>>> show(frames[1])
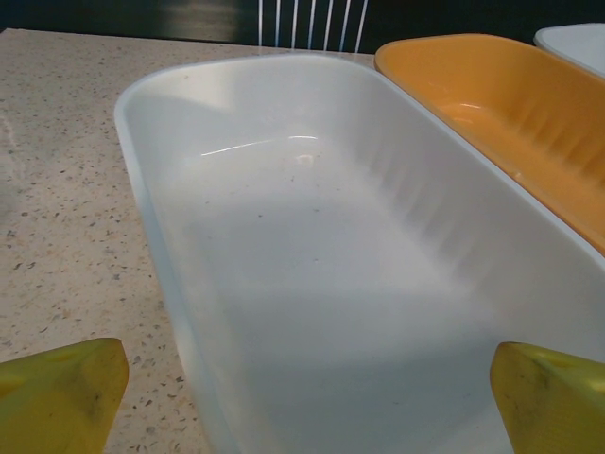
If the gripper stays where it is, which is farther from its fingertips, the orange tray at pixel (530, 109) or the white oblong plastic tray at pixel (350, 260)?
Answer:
The orange tray.
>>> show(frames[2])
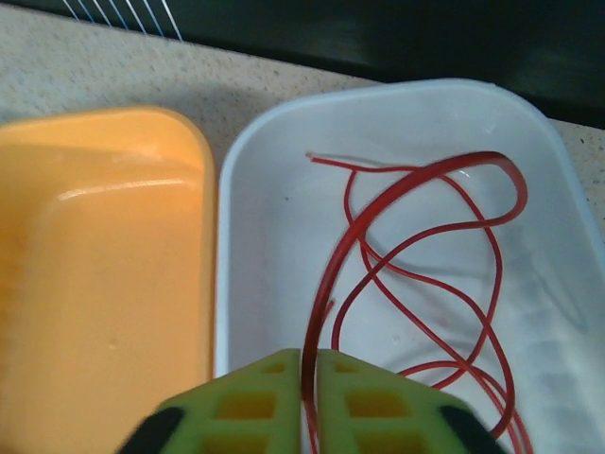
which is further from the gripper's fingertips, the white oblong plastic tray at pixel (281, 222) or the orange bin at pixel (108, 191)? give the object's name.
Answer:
The orange bin.
